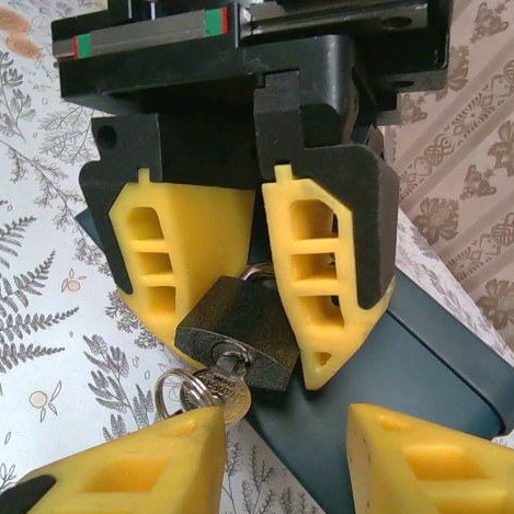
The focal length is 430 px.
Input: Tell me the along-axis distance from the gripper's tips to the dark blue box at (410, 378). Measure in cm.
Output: 3.6
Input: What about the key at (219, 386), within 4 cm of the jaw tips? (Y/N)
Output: Y
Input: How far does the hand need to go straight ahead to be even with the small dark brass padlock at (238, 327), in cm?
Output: 2.4
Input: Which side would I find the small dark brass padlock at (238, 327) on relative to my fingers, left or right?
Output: left
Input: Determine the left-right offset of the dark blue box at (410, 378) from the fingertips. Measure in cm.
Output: right: 3.9
